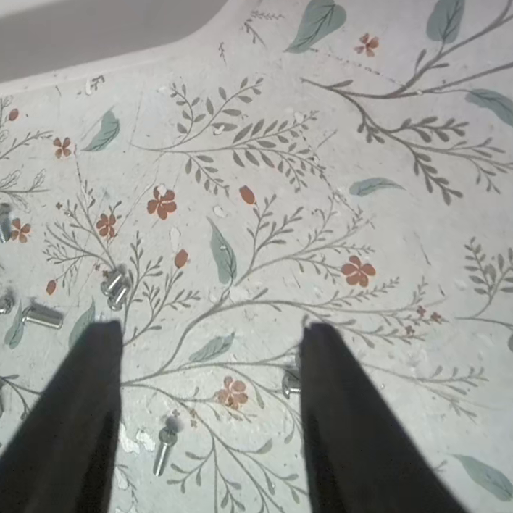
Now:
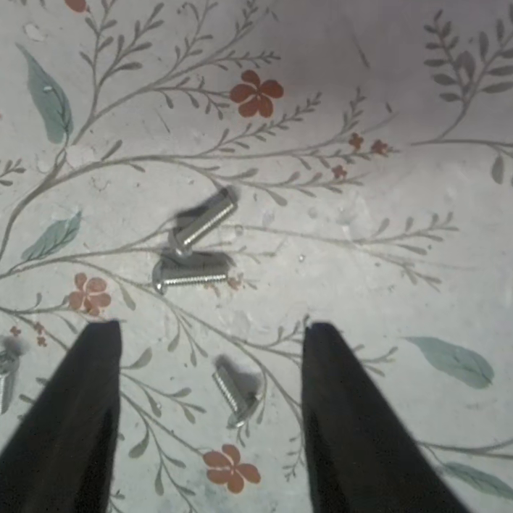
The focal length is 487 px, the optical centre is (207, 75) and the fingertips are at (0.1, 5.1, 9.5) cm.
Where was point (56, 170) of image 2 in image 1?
[221, 302]
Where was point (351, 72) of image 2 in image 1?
[419, 266]
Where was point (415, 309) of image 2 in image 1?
[459, 434]
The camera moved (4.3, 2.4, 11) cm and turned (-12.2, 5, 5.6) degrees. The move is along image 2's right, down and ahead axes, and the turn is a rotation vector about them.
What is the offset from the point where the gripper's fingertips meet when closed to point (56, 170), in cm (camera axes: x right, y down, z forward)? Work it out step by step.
Same point in image 1: (221, 302)
Lens distortion: small
Corrected for the turn = (221, 302) rotated by (12.2, -5, -5.6) degrees = (195, 185)
Shift in x = 195 − 56 = 139 px
Pixels from centre = 195 − 207 = -12 px
Depth = (focal length × move right − pixels from centre × move ahead) / shift = (487 × 4.3 − (-12) × 11) / 139 = (2094.1 − (-132)) / 139 = 2226.1 / 139 = 16.0 cm
Right of the camera ≈ -5.0 cm
Down from the camera ≈ 2.9 cm
From the fingertips = (right, down, depth) − fingertips = (-5.0, 2.9, 16.0) − (0.1, 5.1, 9.5) = (-5.1, -2.2, 6.5) cm
Between the fingers? no
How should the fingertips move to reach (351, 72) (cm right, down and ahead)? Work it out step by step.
Same point in image 1: (419, 266)
Lens distortion: small, but non-square pixels can throw off triangulation
Depth ≈ 13.9 cm
Right of the camera = (x − centre x) × depth / focal length = (351 − 207) × 13.9 / 487 = 4.1 cm
Down from the camera = (y − centre y) × depth / focal length = (72 − 75) × 13.9 / 487 = -0.1 cm
From the fingertips = (right, down, depth) − fingertips = (4.1, -0.1, 13.9) − (0.1, 5.1, 9.5) = (4.0, -5.2, 4.4) cm
Between the fingers? no
